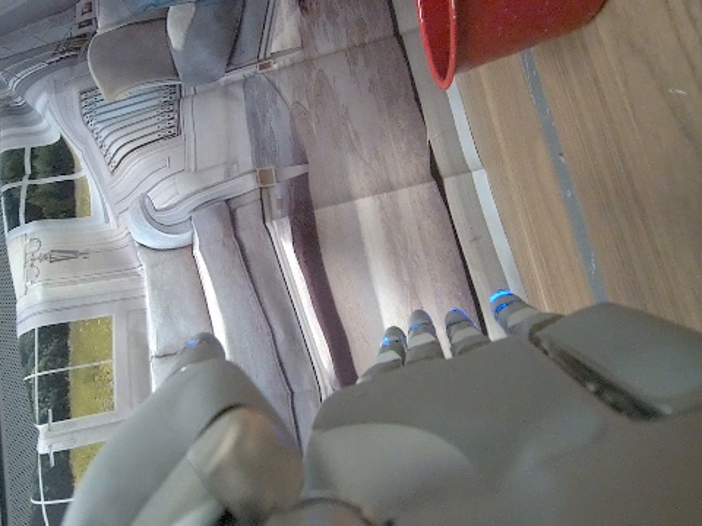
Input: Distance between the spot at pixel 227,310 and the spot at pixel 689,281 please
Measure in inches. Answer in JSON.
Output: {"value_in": 18.6}
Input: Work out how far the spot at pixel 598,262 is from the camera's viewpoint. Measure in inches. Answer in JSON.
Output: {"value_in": 9.0}
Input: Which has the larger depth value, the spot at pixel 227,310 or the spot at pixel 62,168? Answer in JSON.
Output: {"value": "spot at pixel 62,168"}
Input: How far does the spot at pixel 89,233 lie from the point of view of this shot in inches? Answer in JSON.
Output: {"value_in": 23.7}
